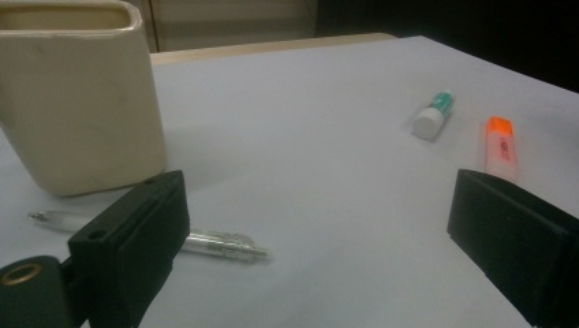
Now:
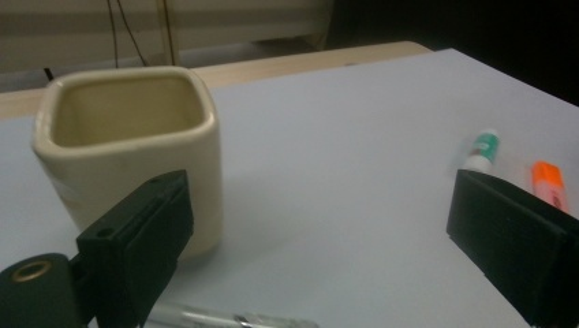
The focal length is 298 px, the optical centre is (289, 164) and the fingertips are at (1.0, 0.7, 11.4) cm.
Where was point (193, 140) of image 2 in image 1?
[114, 36]
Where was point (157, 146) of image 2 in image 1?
[76, 38]
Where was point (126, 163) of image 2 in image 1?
[44, 53]
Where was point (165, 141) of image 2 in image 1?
[84, 34]
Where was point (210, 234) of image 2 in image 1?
[150, 161]
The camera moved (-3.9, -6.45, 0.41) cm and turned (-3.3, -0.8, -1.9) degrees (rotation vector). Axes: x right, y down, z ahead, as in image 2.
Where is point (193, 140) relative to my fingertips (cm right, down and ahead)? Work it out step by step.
Match in image 1: (114, 36)
Lens distortion: small
Without the rotation = (114, 36) rotated by (3.3, 0.8, 1.9) degrees = (120, 10)
Disparity in y = 10 - 140 = -130 px
Pixels from centre = 10 - 164 = -154 px
Depth = (focal length * move down - pixels from centre * move ahead) / disparity = (298 * (-6.45) - (-154) * 0.41) / (-130) = (-1922.1 - (-63.14)) / (-130) = -1858.96 / (-130) = 14.3 cm
Right of the camera = (x - centre x) * depth / focal length = (193 - 289) * 14.3 / 298 = -4.6 cm
Down from the camera = (y - centre y) * depth / focal length = (140 - 164) * 14.3 / 298 = -1.2 cm
Offset = (right, down, depth) - fingertips = (-4.6, -1.2, 14.3) - (1.0, 0.7, 11.4) = (-5.6, -1.9, 2.9) cm
If I closed now, would that point be between the fingertips? no
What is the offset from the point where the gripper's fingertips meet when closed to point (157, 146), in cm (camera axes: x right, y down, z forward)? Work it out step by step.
Match in image 1: (76, 38)
Lens distortion: small
Without the rotation = (76, 38) rotated by (3.3, 0.8, 1.9) degrees = (81, 11)
Disparity in y = 11 - 146 = -135 px
Pixels from centre = 11 - 164 = -153 px
Depth = (focal length * move down - pixels from centre * move ahead) / disparity = (298 * (-6.45) - (-153) * 0.41) / (-135) = (-1922.1 - (-62.73)) / (-135) = -1859.37 / (-135) = 13.8 cm
Right of the camera = (x - centre x) * depth / focal length = (157 - 289) * 13.8 / 298 = -6.1 cm
Down from the camera = (y - centre y) * depth / focal length = (146 - 164) * 13.8 / 298 = -0.8 cm
Offset = (right, down, depth) - fingertips = (-6.1, -0.8, 13.8) - (1.0, 0.7, 11.4) = (-7.1, -1.5, 2.4) cm
If I closed now, would that point be between the fingertips? no
